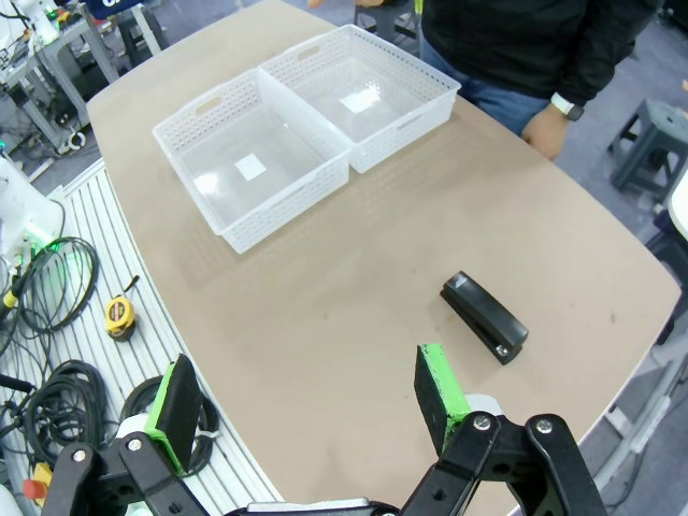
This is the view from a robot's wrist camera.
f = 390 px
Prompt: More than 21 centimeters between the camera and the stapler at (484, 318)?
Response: Yes

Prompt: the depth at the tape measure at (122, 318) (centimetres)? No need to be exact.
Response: 61

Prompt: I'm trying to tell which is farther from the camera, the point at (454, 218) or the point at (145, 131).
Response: point at (145, 131)

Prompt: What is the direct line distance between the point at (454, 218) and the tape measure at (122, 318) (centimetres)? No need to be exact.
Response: 58

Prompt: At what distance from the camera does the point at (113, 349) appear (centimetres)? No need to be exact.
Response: 63

